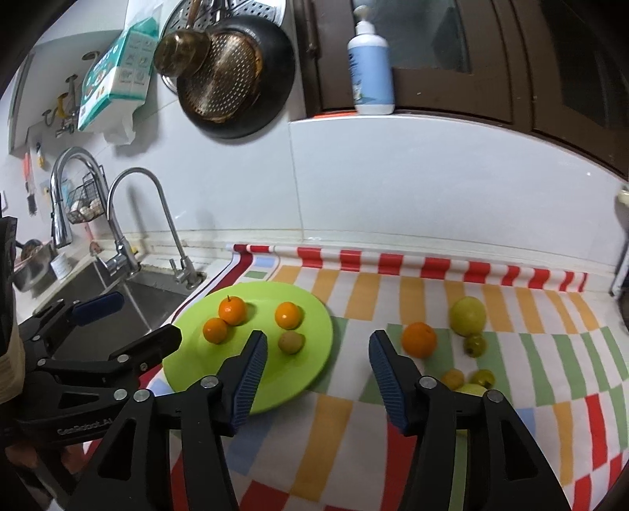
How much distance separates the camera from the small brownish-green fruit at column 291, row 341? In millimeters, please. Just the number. 260
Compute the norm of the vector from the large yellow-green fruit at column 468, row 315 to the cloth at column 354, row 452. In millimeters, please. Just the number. 196
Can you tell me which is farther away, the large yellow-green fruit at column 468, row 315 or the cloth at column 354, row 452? large yellow-green fruit
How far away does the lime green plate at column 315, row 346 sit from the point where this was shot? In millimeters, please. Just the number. 264
